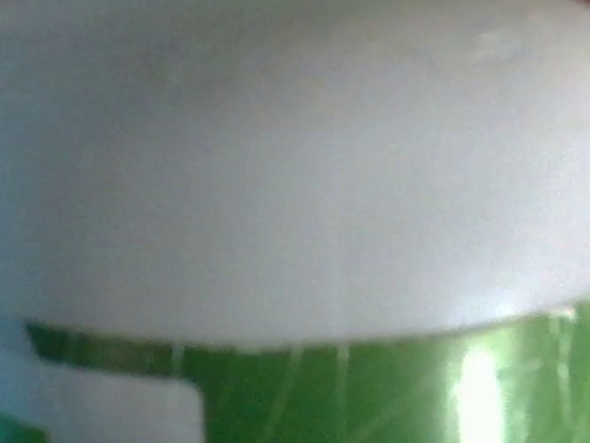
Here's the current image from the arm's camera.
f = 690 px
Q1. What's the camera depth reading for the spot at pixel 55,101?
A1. ~1.6 inches

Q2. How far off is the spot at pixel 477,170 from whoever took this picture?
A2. ~1.7 inches

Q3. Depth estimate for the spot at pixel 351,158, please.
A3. ~1.6 inches

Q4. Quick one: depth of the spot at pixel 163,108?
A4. ~1.6 inches

